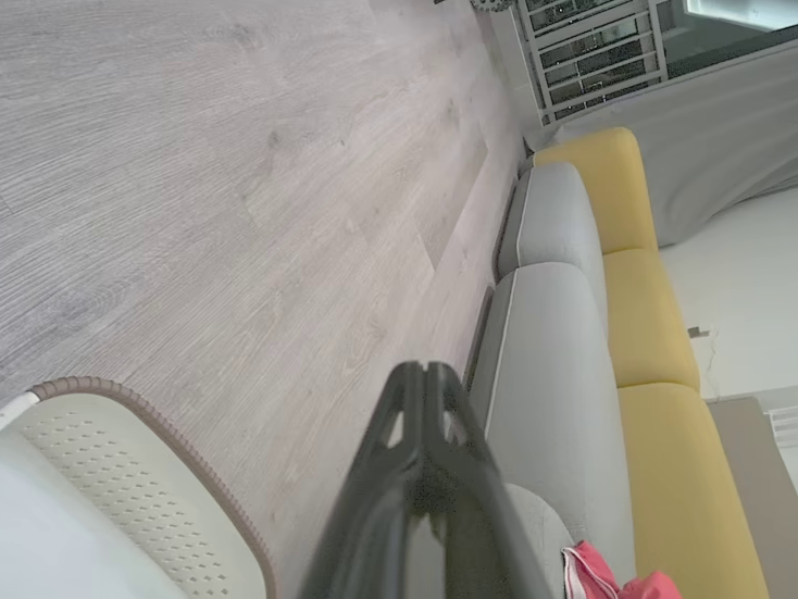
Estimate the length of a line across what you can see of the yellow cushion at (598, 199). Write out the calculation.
True span ≈ 67.6 cm
Edge pixels: (581, 137), (612, 251)
Span in the image = √((612 - 581)² + (251 - 137)²) = 118 px
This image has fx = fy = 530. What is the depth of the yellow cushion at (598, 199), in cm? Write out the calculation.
Distance = focal length × true span / span in the image = 530 × 67.6 / 118 = 303.6 cm
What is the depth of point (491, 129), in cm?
267.7
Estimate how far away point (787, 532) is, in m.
1.70
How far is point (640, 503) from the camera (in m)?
1.64
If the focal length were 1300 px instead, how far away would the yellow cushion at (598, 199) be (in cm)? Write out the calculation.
Distance = focal length × true span / span in the image = 1300 × 67.6 / 118 = 744.7 cm
